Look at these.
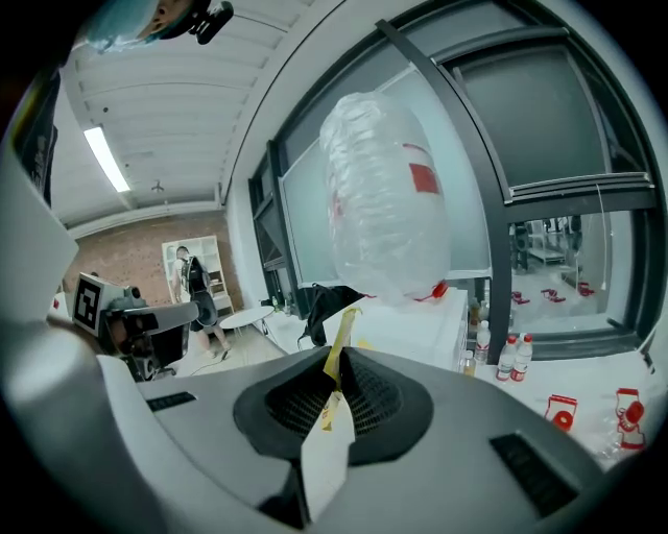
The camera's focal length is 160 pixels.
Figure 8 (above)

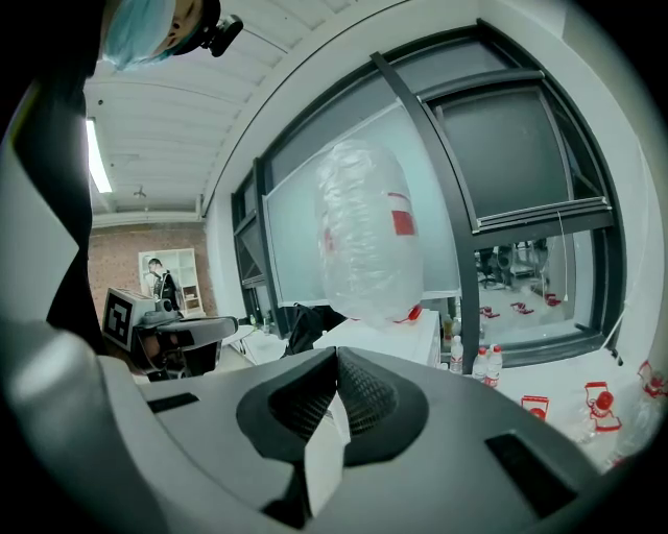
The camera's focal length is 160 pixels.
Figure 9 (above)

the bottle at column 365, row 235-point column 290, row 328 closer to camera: bottle at column 365, row 235
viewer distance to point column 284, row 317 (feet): 6
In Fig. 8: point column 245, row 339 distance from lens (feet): 8
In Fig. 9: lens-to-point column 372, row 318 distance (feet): 1
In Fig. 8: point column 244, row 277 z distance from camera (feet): 8
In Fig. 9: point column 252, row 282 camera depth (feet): 7
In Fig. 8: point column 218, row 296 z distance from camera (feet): 9
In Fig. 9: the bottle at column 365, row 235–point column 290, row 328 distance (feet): 6
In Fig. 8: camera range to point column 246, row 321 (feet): 4
